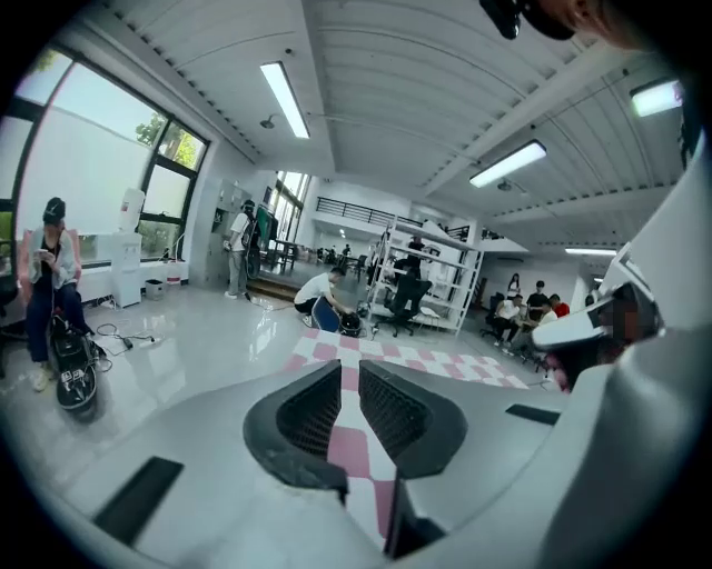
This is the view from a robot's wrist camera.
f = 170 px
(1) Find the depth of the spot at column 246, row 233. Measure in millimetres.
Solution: Roughly 2309 millimetres from the viewpoint.
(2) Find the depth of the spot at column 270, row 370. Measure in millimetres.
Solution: Roughly 1313 millimetres from the viewpoint.
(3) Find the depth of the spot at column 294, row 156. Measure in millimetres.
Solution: Roughly 3000 millimetres from the viewpoint.
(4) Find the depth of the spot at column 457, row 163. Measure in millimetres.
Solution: Roughly 1968 millimetres from the viewpoint.
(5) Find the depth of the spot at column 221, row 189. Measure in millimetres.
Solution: Roughly 2104 millimetres from the viewpoint.
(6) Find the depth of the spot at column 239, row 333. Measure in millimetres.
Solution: Roughly 1627 millimetres from the viewpoint.
